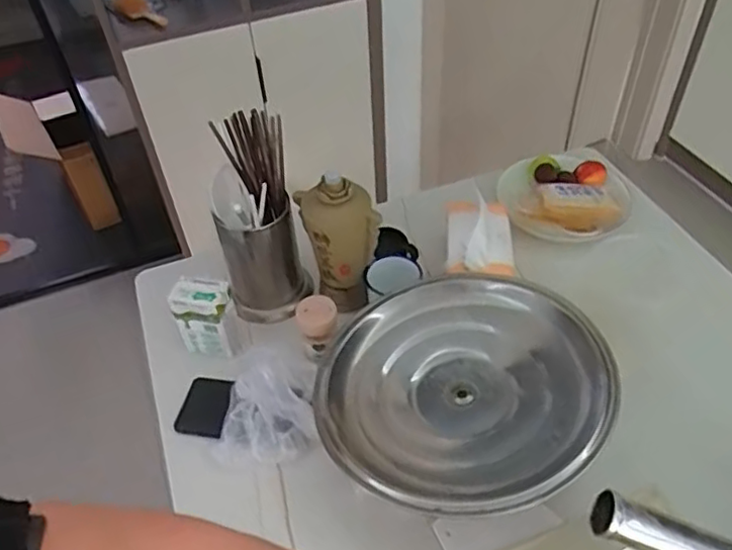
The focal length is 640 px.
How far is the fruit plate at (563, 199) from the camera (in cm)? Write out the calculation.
Edge pixels: (496, 196), (630, 196)
True span ≈ 19.9 cm
Apparent span = 630 − 496 = 134 px
Distance from the camera = focal length × true span / apparent span = 640 × 19.9 / 134 = 95.0 cm
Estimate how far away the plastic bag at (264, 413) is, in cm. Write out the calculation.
Edge pixels: (264, 346), (264, 464)
True span ≈ 13.1 cm
Apparent span = 464 − 346 = 118 px
Distance from the camera = focal length × true span / apparent span = 640 × 13.1 / 118 = 71.1 cm
